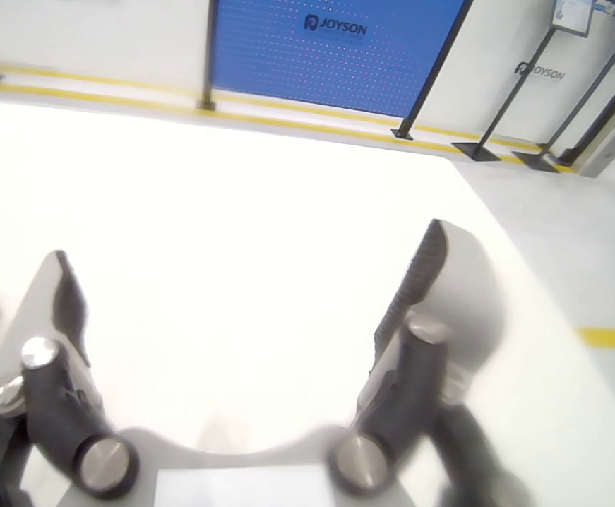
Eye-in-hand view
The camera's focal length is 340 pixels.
Query: What's the depth to the surface at (297, 73) in feet? No need to be exact. Reply in plain English.
Result: Somewhere near 7 feet.
Query: What is the distance between the camera and the surface at (98, 3) in feet? No need to be exact. Reply in plain English.
Result: 6 feet, roughly.
Query: which one is more distant the surface at (231, 37) or the surface at (521, 207)
Reply in plain English.
Result: Looks like the surface at (521, 207).
Query: Any idea how far the surface at (231, 37) is from the surface at (435, 203) in feet? No need to be exact. Reply in plain English.
Result: I get 7 feet.
Query: Give me the depth of the surface at (166, 2). [feet] No need to be exact. Reply in plain English.
Result: Roughly 6 feet.
Query: Say which is more distant from the camera: the surface at (520, 191) or the surface at (435, 203). Reply in plain English.
Result: It's the surface at (520, 191).
Query: How far from the surface at (297, 73) is the surface at (98, 3) in feet? No need to be exact. Reply in plain English.
Result: It's about 4 feet.
